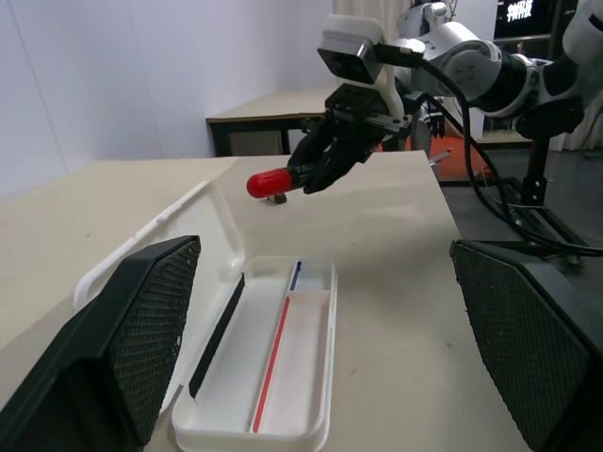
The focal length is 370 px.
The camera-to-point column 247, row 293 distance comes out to 34cm.
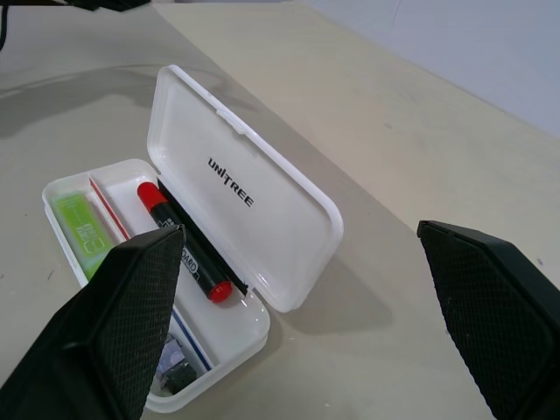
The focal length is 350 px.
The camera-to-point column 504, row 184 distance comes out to 42cm.
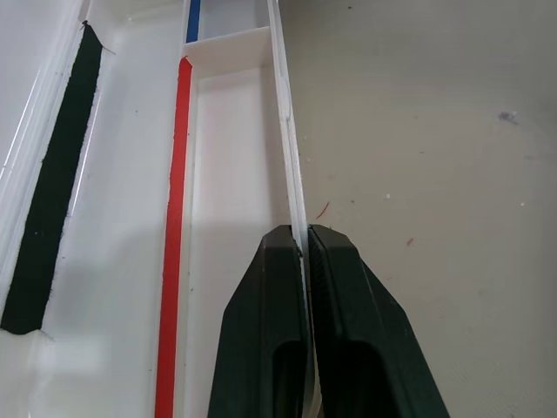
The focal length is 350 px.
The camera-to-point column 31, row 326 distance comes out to 11cm.
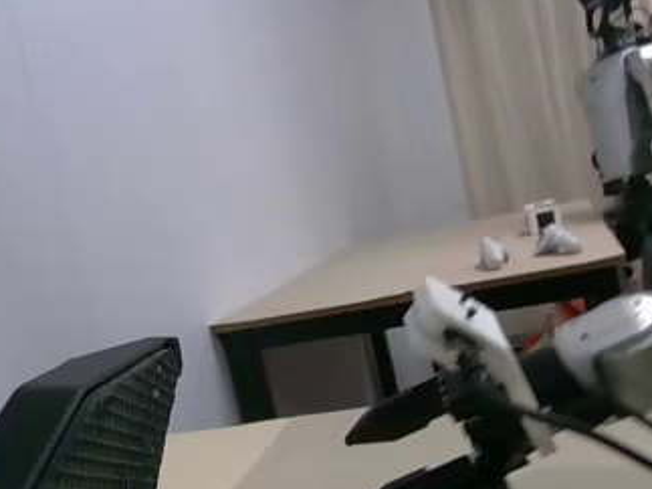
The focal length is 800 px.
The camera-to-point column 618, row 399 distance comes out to 39cm.
